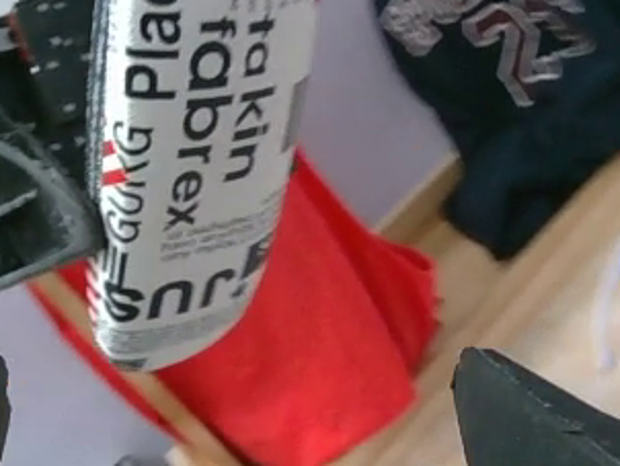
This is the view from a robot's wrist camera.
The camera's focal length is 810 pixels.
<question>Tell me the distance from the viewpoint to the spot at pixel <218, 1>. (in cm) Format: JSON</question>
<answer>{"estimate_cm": 18.9}</answer>
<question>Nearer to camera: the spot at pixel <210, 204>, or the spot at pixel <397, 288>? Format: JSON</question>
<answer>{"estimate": "spot at pixel <210, 204>"}</answer>
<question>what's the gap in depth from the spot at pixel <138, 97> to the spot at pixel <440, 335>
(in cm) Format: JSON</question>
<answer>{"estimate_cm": 49.7}</answer>
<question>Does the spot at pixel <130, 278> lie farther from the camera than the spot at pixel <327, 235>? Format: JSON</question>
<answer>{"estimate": false}</answer>
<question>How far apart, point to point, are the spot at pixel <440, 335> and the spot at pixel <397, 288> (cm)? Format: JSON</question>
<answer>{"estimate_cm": 10.8}</answer>
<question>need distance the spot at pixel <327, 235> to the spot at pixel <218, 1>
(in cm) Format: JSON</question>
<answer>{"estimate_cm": 37.8}</answer>
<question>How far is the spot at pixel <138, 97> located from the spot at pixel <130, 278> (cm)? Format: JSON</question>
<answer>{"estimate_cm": 6.0}</answer>
